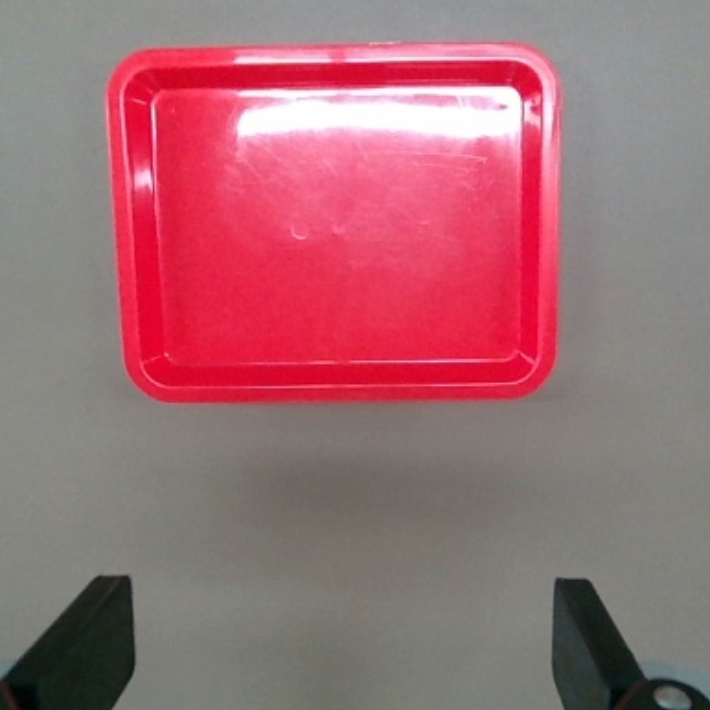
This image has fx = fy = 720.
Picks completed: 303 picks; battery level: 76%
remaining fingertip advance to the red tray at [333, 223] (metres)? Digits only. -> 0.413
How far should the hand move laterally to line up with the red tray at [333, 223] (metres)? -> 0.035 left
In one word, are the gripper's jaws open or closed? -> Open
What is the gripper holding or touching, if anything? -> The gripper isn't holding or touching anything.
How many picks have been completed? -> 303 picks
tell me up or down in the wrist image to point at the red tray at [333, 223] -> up
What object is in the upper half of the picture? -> A red tray
